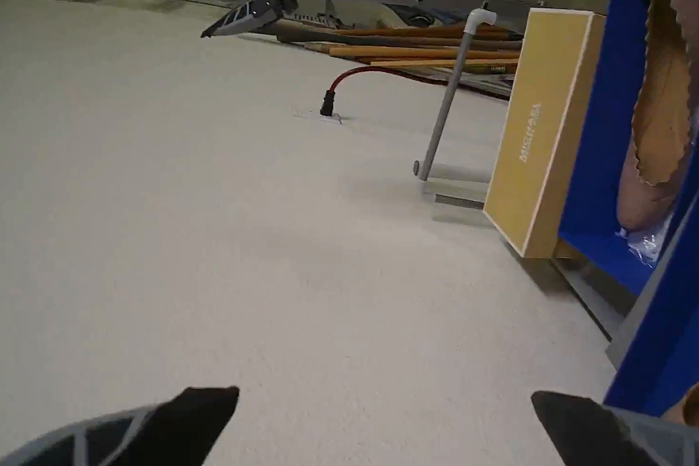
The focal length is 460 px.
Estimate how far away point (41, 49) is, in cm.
105.1
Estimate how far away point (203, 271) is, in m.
0.50
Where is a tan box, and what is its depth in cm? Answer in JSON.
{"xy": [561, 50], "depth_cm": 49.2}
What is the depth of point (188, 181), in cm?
65.7
